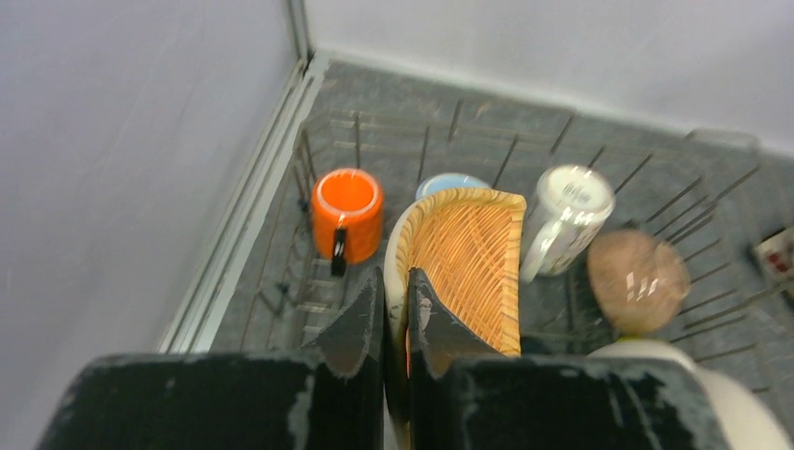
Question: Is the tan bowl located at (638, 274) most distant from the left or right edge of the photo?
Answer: Left.

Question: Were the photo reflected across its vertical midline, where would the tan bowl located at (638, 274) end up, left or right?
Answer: Left.

